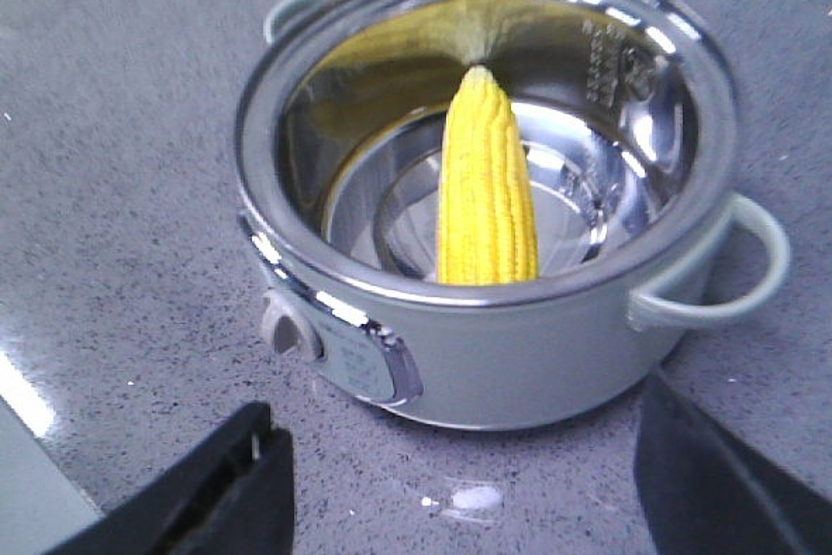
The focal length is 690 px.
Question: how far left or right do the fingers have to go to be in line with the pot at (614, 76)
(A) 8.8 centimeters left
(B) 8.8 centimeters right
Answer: (B) 8.8 centimeters right

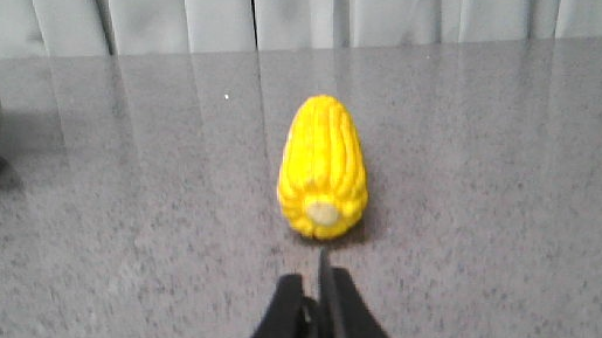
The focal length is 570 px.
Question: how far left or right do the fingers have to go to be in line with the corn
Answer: 0.5 centimeters right

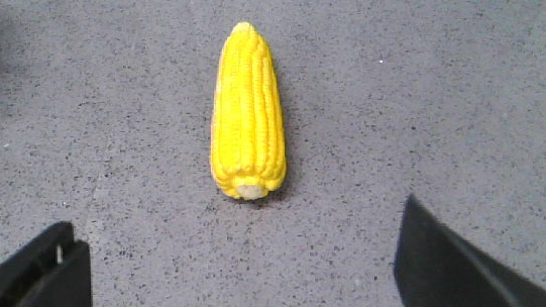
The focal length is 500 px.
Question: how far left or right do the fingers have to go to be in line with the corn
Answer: 0.7 centimeters right

